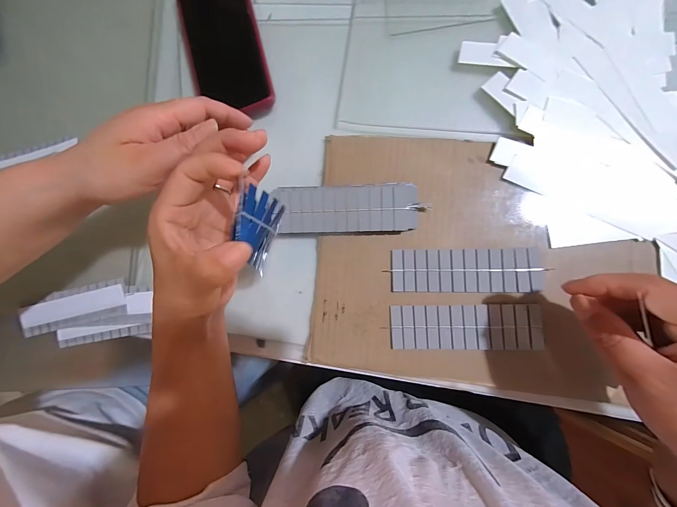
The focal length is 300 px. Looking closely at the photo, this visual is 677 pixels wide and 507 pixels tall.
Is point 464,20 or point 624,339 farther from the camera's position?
point 464,20

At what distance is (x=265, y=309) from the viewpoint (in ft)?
1.00

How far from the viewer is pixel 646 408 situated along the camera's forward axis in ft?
0.55

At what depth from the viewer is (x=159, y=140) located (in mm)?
218

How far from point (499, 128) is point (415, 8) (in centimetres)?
15.1

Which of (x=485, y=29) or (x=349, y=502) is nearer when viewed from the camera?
(x=349, y=502)

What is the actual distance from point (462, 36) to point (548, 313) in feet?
0.87

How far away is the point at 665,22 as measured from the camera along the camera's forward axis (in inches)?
10.06

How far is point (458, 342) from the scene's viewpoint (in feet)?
0.87

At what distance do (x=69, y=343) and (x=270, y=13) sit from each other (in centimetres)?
41.8

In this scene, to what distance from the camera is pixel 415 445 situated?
26.4 centimetres

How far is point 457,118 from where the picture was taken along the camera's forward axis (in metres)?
0.28

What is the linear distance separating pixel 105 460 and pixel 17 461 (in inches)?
3.06

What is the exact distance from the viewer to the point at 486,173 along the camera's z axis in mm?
273

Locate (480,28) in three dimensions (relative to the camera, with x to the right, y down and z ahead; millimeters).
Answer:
(133, -212, 279)

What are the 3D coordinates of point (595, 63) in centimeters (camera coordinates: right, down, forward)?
(22.5, -16.6, 25.9)

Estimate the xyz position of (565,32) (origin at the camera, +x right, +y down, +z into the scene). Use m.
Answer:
(0.204, -0.198, 0.266)

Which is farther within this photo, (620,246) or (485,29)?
(485,29)

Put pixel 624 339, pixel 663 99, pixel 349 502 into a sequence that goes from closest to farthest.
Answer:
pixel 624 339 < pixel 349 502 < pixel 663 99

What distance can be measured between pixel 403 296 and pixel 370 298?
0.03m

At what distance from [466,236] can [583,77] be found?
0.17 meters

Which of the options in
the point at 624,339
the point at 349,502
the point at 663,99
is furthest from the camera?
the point at 663,99

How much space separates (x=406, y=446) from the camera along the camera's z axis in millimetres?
256
